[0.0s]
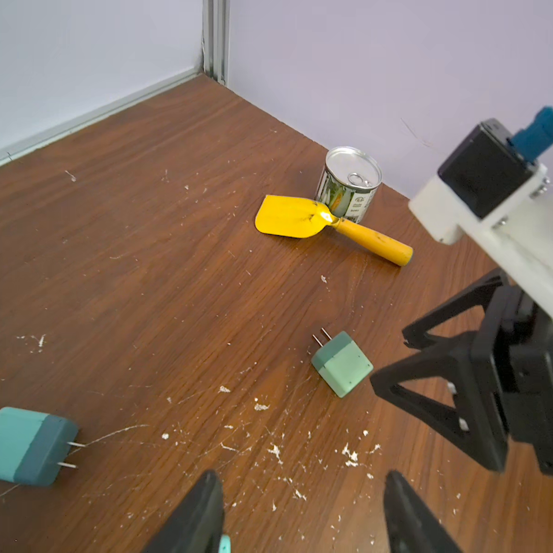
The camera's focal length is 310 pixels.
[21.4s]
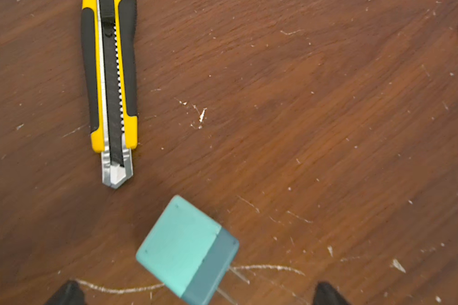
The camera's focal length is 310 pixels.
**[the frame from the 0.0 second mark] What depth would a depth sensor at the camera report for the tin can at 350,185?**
Roughly 36.8 centimetres

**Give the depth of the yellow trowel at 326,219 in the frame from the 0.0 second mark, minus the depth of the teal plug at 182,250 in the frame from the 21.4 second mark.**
21.2 centimetres

